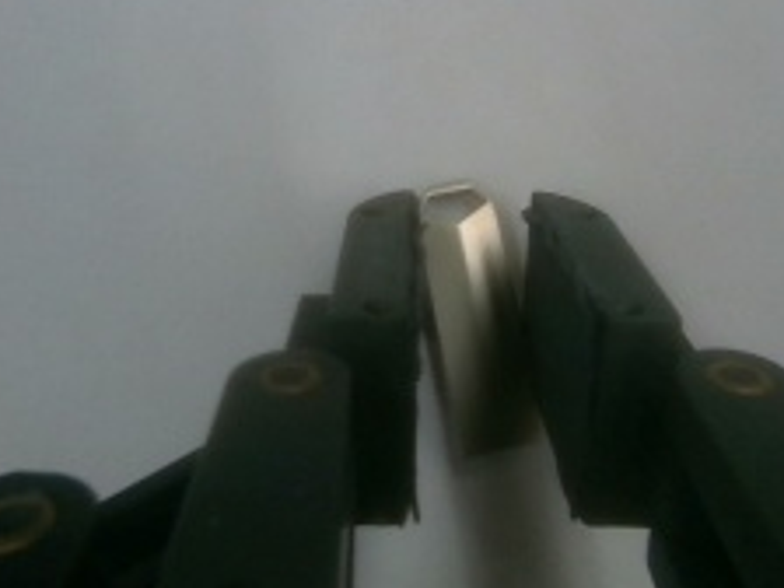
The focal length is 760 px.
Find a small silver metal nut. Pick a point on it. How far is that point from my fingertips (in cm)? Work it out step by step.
Where the fingertips would meet: pixel (464, 247), depth ≈ 11.2 cm
Small silver metal nut: pixel (477, 316), depth ≈ 9.3 cm
Ahead = object depth − fingertip depth = 9.3 − 11.2 = -1.9 cm
Right of the fingertips ≈ 0.0 cm
Down from the fingertips ≈ 0.7 cm
Total distance = √(ahead² + right² + down²) = √((-1.9)² + 0.0² + 0.7²) = 2.0 cm
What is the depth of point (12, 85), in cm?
12.1
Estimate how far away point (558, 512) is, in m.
0.108
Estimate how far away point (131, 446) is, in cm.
10.9
